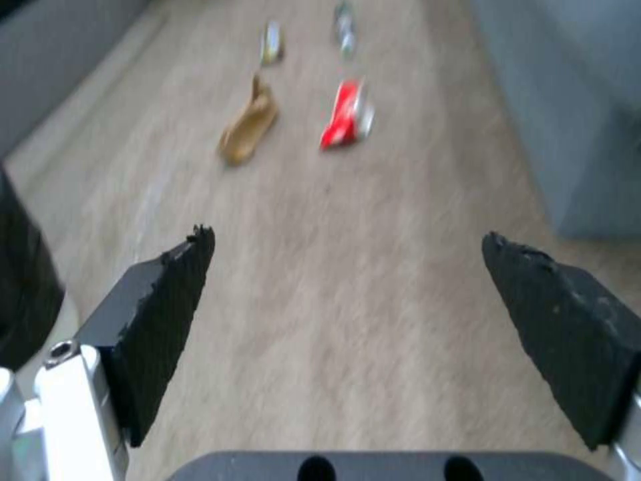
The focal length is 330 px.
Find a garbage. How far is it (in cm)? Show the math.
Position in the image: (352, 115)
Endpoints: (332, 112), (371, 125)
Size in pixels = sqrt((371 - 332)**2 + (125 - 112)**2) = 41 px
True size ~ 8.6 cm
Depth = focal length * true size / size in pixels = 330 * 8.6 / 41 = 69.2 cm
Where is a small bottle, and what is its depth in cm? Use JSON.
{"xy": [344, 22], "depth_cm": 90.1}
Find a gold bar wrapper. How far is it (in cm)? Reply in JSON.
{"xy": [272, 42], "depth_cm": 97.1}
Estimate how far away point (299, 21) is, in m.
1.068
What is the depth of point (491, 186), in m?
0.559
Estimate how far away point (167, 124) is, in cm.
84.1
